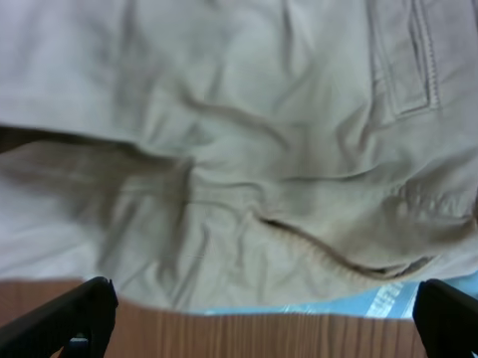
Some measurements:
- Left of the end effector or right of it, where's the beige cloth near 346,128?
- That's right.
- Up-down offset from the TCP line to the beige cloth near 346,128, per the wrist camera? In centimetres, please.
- 2.1 cm up relative to the gripper axis.
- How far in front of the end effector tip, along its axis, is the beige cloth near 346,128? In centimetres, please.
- Roughly 10.4 cm.
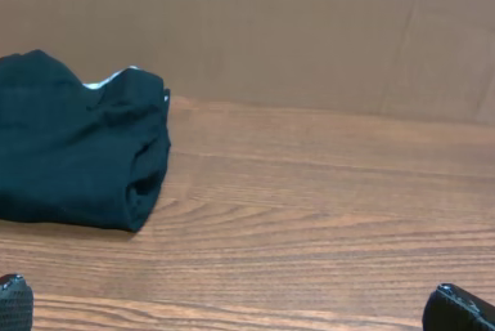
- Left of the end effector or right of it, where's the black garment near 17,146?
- That's left.
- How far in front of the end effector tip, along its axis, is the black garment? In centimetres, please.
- Roughly 28.0 cm.
